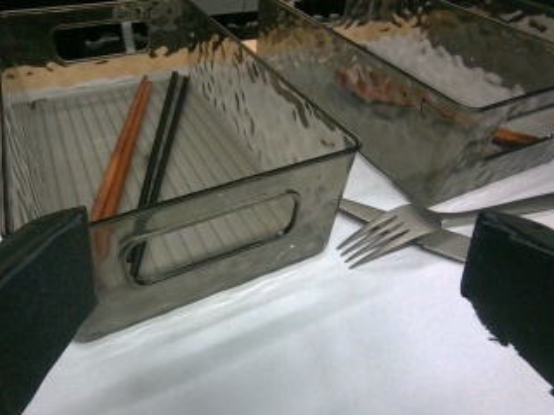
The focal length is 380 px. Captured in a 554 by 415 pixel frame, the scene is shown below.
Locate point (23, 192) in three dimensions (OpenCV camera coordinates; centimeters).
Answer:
(-11.9, -0.7, 16.6)

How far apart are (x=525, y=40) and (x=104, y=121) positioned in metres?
0.352

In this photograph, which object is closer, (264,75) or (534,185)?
(264,75)

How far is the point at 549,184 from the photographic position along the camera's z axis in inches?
11.95

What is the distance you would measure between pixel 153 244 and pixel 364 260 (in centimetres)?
12.6

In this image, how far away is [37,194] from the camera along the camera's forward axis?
0.212 meters

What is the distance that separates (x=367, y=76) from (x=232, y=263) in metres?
0.169

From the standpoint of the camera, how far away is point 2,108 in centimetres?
17.6

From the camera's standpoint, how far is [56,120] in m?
0.304

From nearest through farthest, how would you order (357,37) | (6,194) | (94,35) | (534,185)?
(6,194)
(534,185)
(357,37)
(94,35)

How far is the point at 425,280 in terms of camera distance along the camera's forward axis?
22.4 centimetres

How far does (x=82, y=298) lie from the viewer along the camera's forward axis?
0.078m

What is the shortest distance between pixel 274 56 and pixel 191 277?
270 mm

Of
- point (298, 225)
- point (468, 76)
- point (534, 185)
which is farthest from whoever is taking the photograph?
point (468, 76)

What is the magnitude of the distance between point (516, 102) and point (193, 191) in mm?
205

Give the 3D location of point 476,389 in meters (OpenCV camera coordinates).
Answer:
(0.092, 0.084, 0.181)

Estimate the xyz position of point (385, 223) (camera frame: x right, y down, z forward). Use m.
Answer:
(0.064, 0.010, 0.233)

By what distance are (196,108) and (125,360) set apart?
23.1 centimetres

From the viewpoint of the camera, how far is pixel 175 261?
0.214m

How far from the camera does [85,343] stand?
0.173 meters

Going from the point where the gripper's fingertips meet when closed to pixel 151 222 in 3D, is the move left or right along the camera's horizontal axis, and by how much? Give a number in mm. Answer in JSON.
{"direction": "left", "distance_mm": 48}

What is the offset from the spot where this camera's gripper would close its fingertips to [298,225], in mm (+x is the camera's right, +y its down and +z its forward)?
(12, 2, 83)

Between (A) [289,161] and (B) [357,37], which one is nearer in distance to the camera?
(A) [289,161]

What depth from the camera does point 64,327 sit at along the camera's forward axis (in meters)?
0.072

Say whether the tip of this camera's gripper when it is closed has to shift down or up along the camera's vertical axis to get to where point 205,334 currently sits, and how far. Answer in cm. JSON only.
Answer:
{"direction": "down", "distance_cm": 5.6}

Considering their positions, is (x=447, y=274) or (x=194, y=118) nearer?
(x=447, y=274)

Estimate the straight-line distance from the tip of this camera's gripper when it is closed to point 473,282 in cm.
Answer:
5.3
